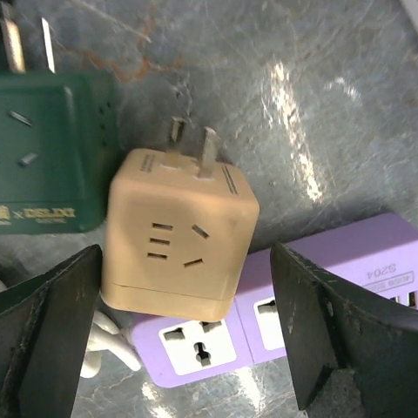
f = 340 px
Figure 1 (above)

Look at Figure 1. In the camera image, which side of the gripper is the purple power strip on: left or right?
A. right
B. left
A.
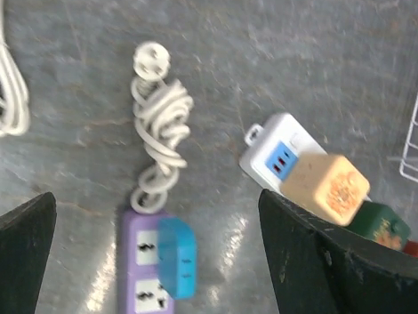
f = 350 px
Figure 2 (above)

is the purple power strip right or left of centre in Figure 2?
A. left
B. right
A.
